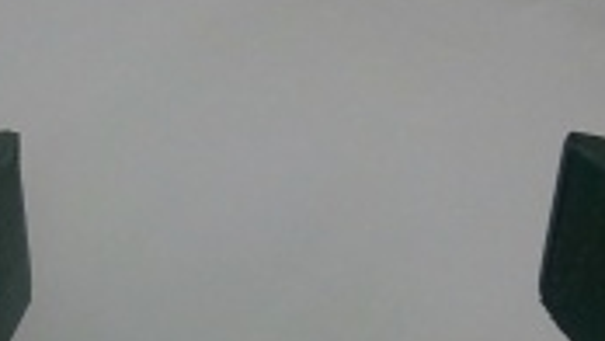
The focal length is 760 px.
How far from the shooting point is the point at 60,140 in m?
0.244

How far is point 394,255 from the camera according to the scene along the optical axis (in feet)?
0.760

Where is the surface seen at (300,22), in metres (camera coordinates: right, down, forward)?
(-0.001, -0.060, 0.310)

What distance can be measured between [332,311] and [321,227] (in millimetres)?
31

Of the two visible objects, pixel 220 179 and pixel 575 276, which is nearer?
pixel 575 276

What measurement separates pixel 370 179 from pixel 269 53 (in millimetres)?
72

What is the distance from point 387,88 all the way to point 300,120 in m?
0.040

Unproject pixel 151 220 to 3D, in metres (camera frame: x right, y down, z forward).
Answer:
(-0.046, 0.015, 0.226)

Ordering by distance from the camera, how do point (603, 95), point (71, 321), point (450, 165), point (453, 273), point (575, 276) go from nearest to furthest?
point (575, 276)
point (71, 321)
point (453, 273)
point (450, 165)
point (603, 95)

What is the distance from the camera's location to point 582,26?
34.2 centimetres

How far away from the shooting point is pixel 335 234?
23.4cm

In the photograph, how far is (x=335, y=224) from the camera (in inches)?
9.33

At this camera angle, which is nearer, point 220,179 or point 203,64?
point 220,179

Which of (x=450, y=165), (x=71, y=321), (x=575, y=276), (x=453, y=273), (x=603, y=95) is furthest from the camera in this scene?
(x=603, y=95)

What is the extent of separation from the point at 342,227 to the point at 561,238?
0.138 m

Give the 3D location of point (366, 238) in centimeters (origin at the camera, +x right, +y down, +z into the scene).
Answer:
(1.9, 2.1, 23.5)

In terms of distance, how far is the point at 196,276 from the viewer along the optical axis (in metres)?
0.215

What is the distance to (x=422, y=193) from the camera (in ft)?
0.830

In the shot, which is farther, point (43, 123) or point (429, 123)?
point (429, 123)

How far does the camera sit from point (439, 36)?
0.318 metres

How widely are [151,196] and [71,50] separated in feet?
0.258

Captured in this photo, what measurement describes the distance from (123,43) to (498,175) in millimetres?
145

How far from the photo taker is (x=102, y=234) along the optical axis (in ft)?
0.719
